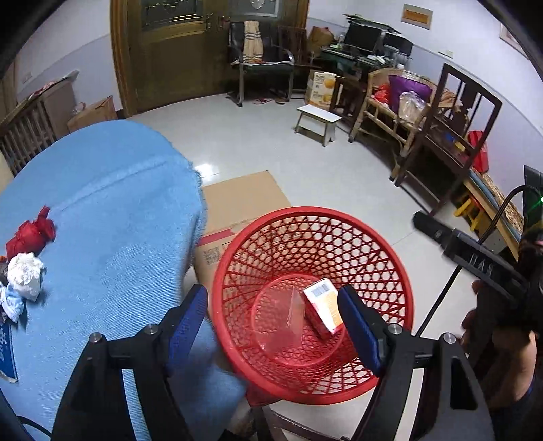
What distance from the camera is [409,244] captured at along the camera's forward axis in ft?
3.196

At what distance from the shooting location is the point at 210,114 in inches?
65.86

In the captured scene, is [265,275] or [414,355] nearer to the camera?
[414,355]

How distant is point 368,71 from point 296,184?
147.9 cm

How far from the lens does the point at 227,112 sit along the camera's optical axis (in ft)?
5.598

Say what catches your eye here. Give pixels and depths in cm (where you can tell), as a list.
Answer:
- orange carton (324, 306): 26.9 cm
- blue tablecloth (112, 210): 19.0 cm
- clear plastic container (288, 315)
- red mesh basket (390, 257)
- crumpled white tissue (24, 279)

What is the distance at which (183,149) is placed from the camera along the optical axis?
1.317 m

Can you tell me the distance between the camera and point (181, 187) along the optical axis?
23.2 centimetres

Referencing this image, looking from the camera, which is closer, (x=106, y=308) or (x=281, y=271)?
(x=106, y=308)

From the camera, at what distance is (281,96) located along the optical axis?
6.659 ft

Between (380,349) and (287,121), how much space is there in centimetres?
188.6

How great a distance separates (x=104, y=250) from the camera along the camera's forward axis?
16.0 centimetres

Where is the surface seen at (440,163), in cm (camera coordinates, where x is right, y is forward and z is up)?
(145.9, 126.6, 59.9)

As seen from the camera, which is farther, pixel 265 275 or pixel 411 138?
pixel 411 138

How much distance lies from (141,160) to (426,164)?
190.8 cm

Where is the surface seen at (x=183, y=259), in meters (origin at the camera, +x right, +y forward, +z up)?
(-0.082, 0.182, -0.025)

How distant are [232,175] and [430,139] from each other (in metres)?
1.260

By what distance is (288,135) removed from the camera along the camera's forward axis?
148.5 centimetres
